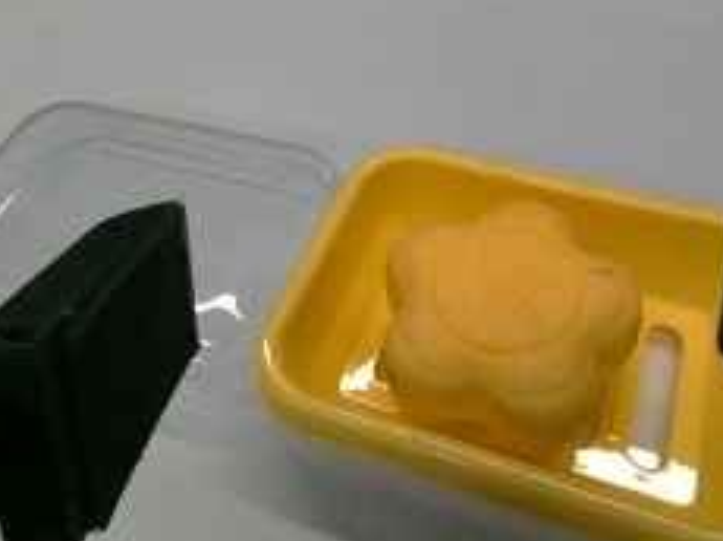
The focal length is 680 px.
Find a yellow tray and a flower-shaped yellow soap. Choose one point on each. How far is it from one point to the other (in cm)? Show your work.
Yellow tray: at (711, 489), depth ≈ 16.8 cm
Flower-shaped yellow soap: at (513, 331), depth ≈ 15.5 cm
Gap across the image ≈ 6.6 cm
Depth gap = 16.8 - 15.5 = 1.3 cm
Total distance = √(gap across the image² + depth gap²) = √(6.6² + 1.3²) = 6.7 cm
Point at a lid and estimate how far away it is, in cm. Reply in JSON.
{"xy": [92, 161], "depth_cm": 26.8}
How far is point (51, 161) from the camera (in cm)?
27.0
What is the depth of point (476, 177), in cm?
20.3
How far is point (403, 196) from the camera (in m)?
0.214
